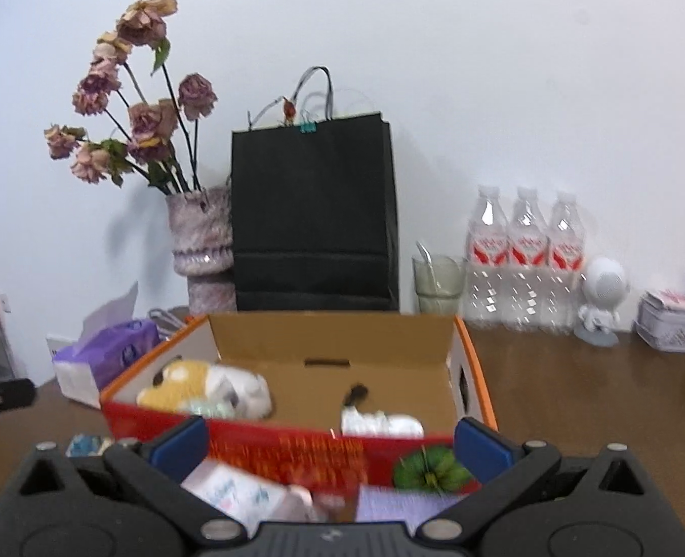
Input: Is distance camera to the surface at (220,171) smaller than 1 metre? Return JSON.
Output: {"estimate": true}
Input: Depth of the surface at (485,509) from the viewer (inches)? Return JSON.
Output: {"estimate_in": 2.2}
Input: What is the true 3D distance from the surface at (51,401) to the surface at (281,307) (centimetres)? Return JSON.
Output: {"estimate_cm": 39.4}
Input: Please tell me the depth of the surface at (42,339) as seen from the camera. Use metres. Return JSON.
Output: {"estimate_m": 1.094}
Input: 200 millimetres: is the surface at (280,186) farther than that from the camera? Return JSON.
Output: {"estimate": true}
